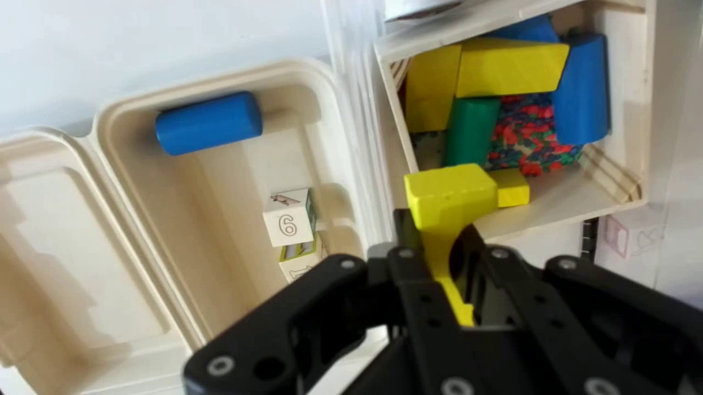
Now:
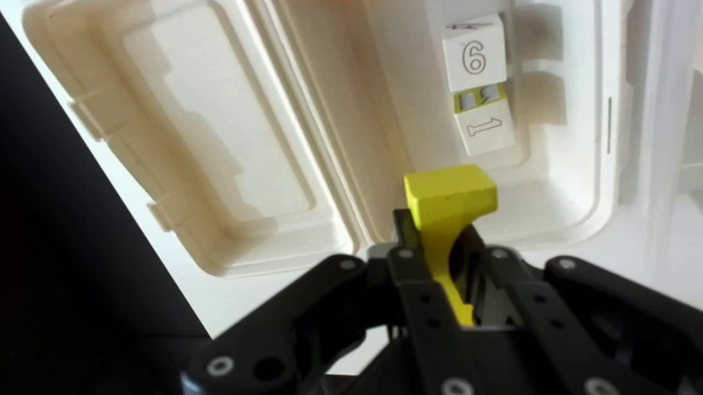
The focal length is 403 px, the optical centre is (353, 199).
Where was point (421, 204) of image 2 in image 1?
moved
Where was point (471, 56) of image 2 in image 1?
[285, 224]
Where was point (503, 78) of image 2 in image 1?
[310, 238]
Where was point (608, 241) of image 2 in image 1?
hidden
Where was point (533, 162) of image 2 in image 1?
hidden
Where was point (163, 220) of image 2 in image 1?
[4, 357]
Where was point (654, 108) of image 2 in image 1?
hidden
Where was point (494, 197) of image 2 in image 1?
moved
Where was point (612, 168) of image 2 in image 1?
hidden
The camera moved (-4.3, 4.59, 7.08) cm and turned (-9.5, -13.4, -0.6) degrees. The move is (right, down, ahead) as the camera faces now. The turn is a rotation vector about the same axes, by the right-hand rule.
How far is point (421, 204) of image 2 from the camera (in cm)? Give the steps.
Match in image 1: it moved, so can't triangulate
Depth ~ 14.3 cm
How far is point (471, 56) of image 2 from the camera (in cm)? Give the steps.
Match in image 1: (285, 224)
Lens distortion: small
Corrected for the turn = (285, 224) rotated by (9.5, 13.4, 0.6) degrees = (380, 157)
Parallax in y = 157 - 56 = 101 px
Pixels from centre = 157 - 199 = -42 px
Depth = (focal length * move down - pixels from centre * move ahead) / parallax = (403 * 4.59 - (-42) * 7.08) / 101 = (1849.77 - (-297.36)) / 101 = 2147.13 / 101 = 21.3 cm
